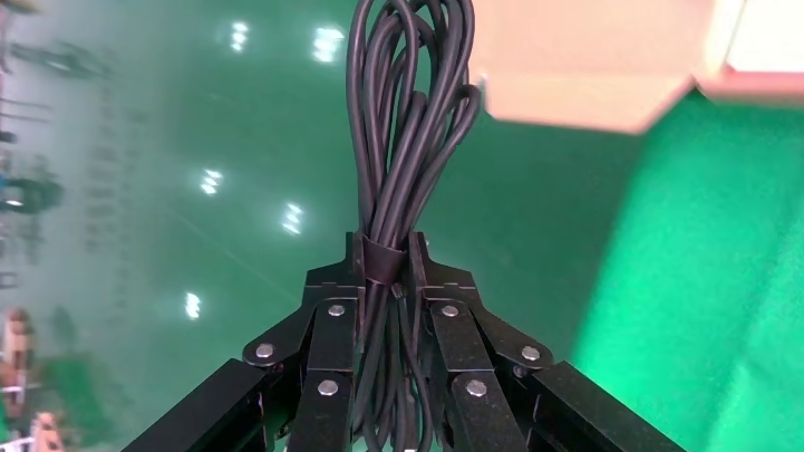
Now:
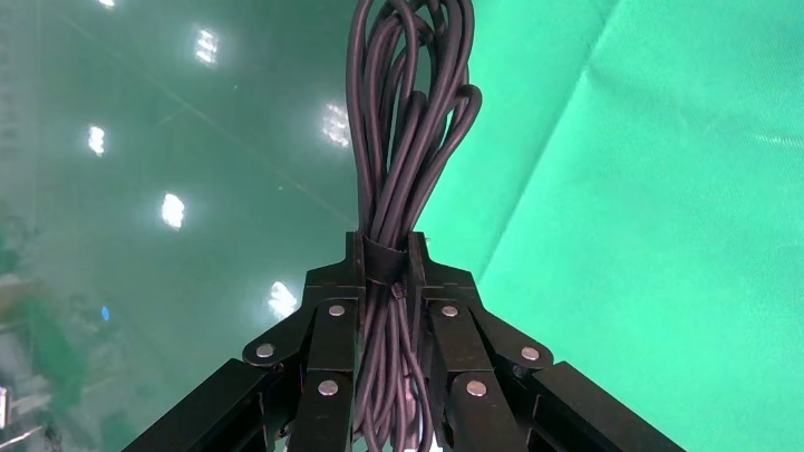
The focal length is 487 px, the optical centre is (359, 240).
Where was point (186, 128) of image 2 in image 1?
hidden
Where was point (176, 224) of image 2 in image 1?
hidden
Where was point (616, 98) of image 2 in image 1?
[791, 393]
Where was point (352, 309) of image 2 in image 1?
on the gripper
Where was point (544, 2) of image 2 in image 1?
[685, 293]
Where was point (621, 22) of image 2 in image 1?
[778, 319]
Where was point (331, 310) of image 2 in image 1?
on the gripper
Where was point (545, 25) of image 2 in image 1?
[691, 314]
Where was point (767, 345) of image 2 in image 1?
out of view
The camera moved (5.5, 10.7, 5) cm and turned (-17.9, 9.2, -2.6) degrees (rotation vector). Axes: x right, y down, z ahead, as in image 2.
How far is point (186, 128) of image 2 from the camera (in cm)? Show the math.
Match in image 1: hidden, so can't triangulate
Depth by eye ≈ 65.8 cm
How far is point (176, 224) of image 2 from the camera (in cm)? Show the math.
Match in image 1: hidden, so can't triangulate
Depth by eye ≈ 72.5 cm
